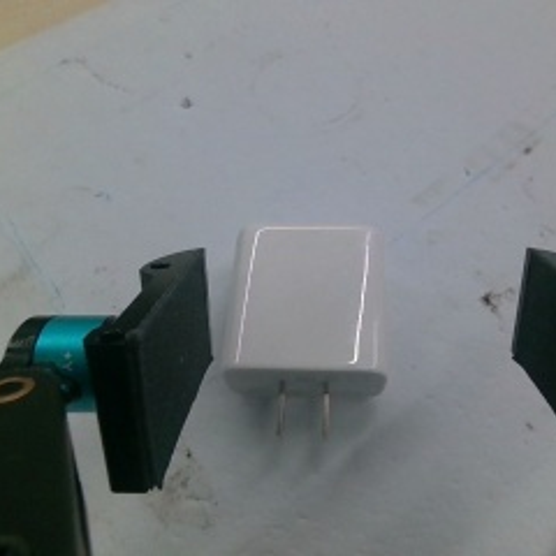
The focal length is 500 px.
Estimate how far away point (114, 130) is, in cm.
22.0
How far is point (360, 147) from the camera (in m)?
0.21
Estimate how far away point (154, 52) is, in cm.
24.5
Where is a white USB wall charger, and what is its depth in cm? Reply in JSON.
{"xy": [306, 311], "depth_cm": 14.6}
